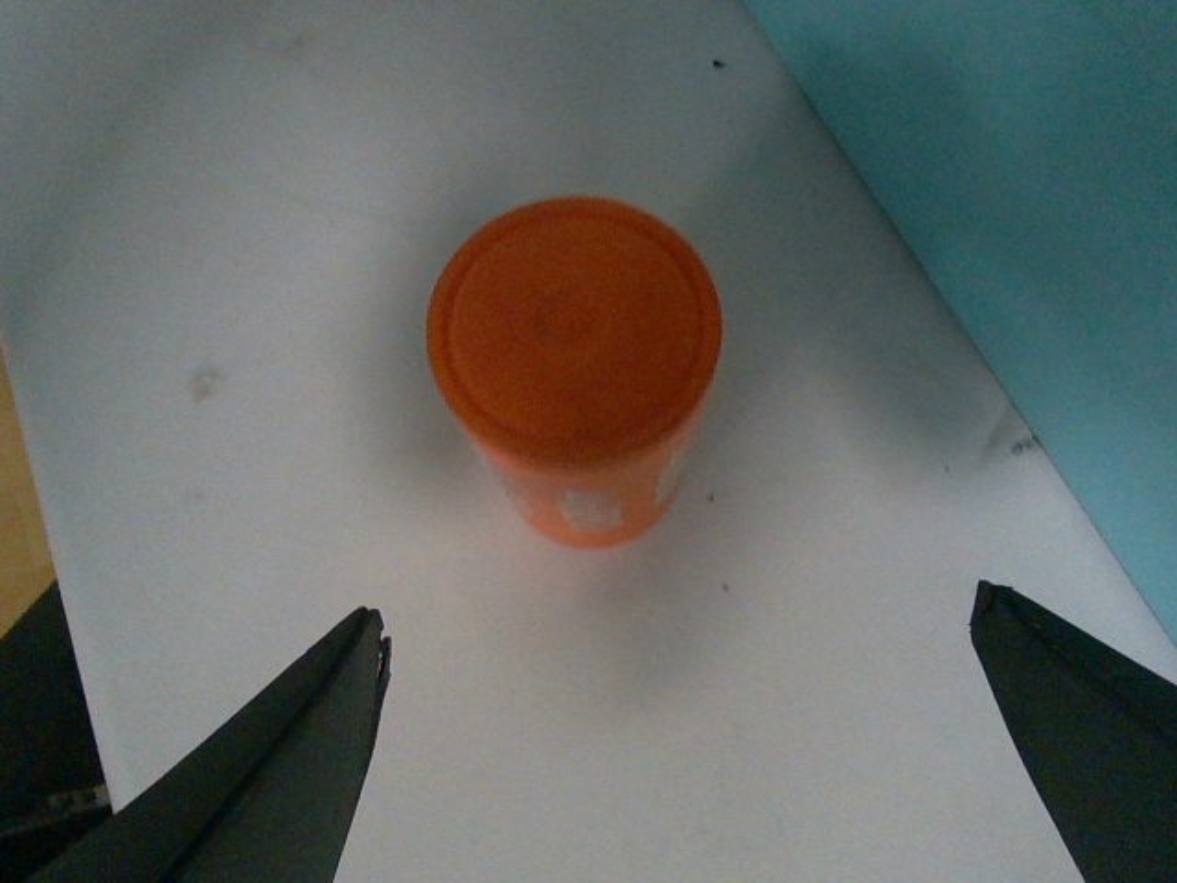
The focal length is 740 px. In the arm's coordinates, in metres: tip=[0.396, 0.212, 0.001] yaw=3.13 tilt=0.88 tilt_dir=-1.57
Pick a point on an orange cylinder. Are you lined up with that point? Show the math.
Orange cylinder: at (574, 335)
Where the gripper would land if it went straight down: (623, 660)
Gap right in the picture ≈ -0.011 m
Gap up in the picture ≈ 0.045 m
Picture right, in the arm's axes = (cos(yaw), sin(yaw)) = (cos(3.13), sin(3.13)) = (-1.000, 0.012)
Picture up, in the arm's axes = (-sin(yaw), cos(yaw)) = (-0.012, -1.000)
Move = gap right · picture right + gap up · picture up = -0.011 · (-1.000, 0.012) + 0.045 · (-0.012, -1.000) = (0.010, -0.045) m
Target = tip + move = (0.396, 0.212) + (0.010, -0.045) = (0.406, 0.167) m
Distance to move = √(0.010² + (-0.045)²) = 0.046 m
Lined up (within 0.02 m)? 0.046 ≥ 0.02, so no
